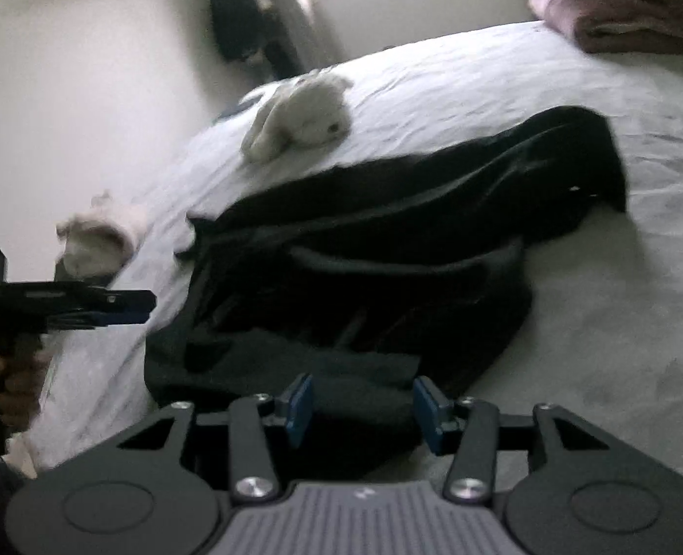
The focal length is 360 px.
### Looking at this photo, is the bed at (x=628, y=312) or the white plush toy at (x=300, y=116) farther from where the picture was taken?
the white plush toy

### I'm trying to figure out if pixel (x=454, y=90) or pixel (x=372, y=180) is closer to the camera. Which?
pixel (x=372, y=180)

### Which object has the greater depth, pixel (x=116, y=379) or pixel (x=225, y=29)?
pixel (x=225, y=29)

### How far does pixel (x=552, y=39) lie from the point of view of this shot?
~70.7 centimeters

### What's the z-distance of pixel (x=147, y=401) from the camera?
~30.6 centimeters

